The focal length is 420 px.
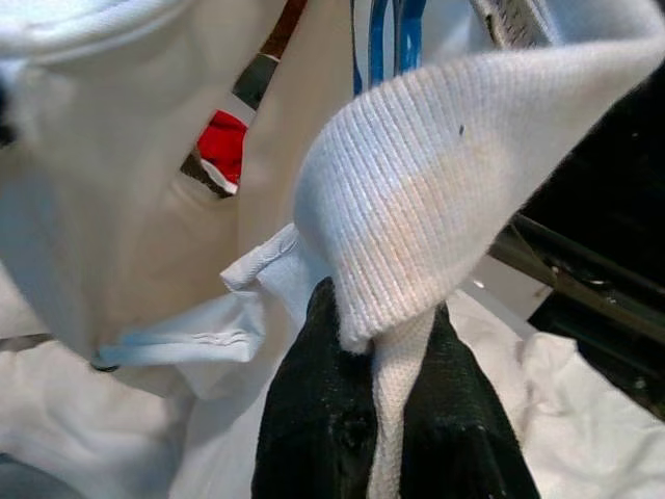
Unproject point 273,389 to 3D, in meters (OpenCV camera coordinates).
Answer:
(-0.009, 0.022, 0.065)

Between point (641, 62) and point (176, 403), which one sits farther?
point (176, 403)

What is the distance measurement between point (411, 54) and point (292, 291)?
0.07 metres

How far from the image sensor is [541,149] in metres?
0.06

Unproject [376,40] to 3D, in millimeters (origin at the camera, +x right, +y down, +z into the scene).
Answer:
(11, -48, 99)

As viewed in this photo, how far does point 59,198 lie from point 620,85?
146 mm

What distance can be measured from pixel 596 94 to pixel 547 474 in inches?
15.82

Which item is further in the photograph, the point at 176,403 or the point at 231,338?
the point at 176,403

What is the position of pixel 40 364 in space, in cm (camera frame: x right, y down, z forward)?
(-20.4, 8.4, 29.4)

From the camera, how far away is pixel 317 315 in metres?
0.07

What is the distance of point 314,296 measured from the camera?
8.1cm

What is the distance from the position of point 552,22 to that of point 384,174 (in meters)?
0.04

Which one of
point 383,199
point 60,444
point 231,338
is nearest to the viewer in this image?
point 383,199

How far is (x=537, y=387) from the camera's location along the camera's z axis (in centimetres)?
52.1

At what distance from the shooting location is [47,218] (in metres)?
0.13

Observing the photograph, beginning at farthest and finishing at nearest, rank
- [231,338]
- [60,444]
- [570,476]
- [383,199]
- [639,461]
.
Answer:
[639,461] > [570,476] > [60,444] > [231,338] > [383,199]

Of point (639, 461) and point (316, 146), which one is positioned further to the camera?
point (639, 461)

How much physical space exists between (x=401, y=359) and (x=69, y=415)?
0.981 feet

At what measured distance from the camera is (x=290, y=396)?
0.06 metres

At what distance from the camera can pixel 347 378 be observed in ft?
0.20

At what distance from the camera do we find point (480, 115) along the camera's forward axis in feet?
0.18

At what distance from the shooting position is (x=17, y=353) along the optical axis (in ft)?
0.98

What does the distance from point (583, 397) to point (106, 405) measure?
59.3cm
